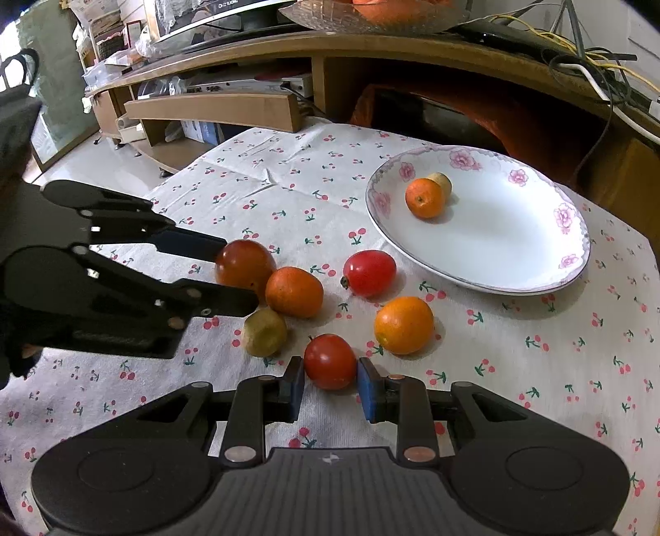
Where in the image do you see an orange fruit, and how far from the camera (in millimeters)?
[293,292], 176 millimeters

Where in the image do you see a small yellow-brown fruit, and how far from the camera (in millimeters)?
(265, 332), 171 millimeters

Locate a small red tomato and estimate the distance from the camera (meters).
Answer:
(330, 363), 0.135 meters

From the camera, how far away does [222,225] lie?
0.876 ft

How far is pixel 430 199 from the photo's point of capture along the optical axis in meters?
0.22

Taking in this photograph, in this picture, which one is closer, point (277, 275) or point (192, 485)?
point (192, 485)

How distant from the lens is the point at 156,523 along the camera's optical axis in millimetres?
32

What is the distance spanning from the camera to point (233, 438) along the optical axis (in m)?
0.06

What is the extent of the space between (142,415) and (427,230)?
0.22 m

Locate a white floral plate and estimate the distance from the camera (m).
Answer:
(516, 248), 0.208 m

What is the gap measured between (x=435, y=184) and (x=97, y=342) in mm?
237

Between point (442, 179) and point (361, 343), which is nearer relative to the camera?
point (361, 343)

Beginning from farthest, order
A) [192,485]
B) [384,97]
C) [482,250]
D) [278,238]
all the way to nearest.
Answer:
1. [384,97]
2. [278,238]
3. [482,250]
4. [192,485]

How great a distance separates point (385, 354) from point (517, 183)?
0.21m

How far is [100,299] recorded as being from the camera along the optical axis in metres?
0.10

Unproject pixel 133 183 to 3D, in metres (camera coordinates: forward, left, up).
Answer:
(1.020, 0.829, 0.444)

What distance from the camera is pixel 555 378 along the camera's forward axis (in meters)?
0.15

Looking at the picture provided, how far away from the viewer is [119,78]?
2.238 ft

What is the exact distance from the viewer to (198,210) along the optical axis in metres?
0.29

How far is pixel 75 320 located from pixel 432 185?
0.24 m

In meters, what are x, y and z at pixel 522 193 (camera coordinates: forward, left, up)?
(0.236, -0.177, 0.090)
